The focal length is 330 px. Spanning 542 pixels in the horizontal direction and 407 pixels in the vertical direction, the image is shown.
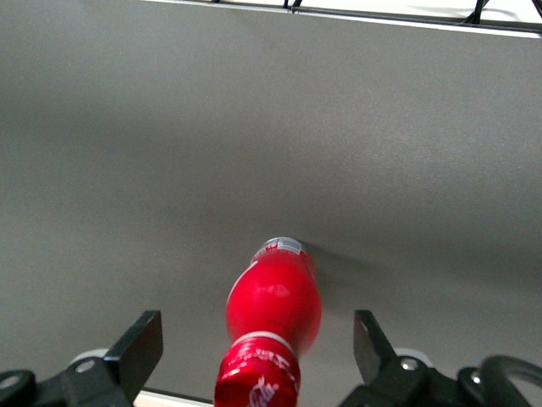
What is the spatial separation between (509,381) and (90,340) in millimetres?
322

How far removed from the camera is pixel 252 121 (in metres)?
0.282

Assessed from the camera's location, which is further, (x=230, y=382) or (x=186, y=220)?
(x=186, y=220)

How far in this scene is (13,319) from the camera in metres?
0.301

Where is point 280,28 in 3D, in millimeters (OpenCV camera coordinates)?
(5, -150, 278)

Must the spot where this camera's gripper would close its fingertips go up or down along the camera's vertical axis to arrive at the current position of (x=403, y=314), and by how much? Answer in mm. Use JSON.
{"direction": "down", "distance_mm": 41}

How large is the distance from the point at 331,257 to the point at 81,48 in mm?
289

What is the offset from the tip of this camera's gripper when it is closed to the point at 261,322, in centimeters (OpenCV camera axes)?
(0.4, -0.7, -2.7)

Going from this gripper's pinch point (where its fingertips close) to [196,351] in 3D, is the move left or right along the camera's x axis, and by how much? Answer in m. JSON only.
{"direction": "left", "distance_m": 0.061}

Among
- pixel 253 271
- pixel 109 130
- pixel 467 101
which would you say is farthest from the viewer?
pixel 109 130

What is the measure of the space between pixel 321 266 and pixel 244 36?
0.685 ft

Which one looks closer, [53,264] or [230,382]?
[230,382]

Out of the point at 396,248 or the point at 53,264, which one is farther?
the point at 53,264

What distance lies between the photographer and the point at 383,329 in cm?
27.8

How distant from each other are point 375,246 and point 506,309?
0.122 meters

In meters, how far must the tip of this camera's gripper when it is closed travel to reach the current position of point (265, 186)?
0.145

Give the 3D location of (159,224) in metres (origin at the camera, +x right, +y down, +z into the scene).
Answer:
(-0.102, 0.018, 0.289)

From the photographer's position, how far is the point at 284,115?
280 millimetres

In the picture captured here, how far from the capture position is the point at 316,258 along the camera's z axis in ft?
0.921

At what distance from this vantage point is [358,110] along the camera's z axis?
0.276m

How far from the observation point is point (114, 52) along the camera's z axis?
28.8 cm

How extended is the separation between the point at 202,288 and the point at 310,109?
18.2cm

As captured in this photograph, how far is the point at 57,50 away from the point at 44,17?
3.1 cm

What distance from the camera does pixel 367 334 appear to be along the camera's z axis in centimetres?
11.3

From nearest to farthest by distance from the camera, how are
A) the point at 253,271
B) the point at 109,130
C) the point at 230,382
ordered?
1. the point at 230,382
2. the point at 253,271
3. the point at 109,130

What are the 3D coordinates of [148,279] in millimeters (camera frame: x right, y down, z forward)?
(-113, 67, 291)

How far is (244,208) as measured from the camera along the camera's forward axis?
284mm
